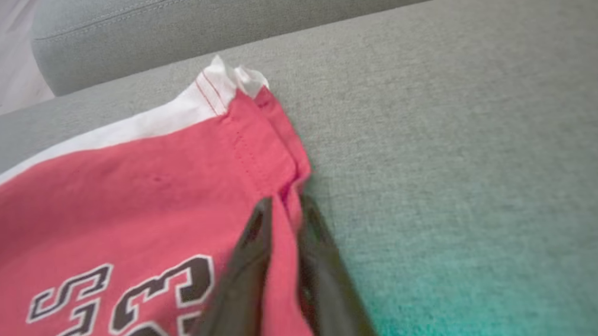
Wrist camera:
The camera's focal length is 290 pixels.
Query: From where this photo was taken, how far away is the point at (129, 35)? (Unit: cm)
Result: roughly 32.0 centimetres
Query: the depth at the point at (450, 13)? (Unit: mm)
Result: roughly 153 millimetres
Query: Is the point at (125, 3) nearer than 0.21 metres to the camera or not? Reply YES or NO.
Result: NO
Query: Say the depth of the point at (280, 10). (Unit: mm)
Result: roughly 300 millimetres
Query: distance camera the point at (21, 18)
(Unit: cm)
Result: roughly 127.9 centimetres
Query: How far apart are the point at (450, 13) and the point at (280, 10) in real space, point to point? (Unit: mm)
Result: roughly 193 millimetres
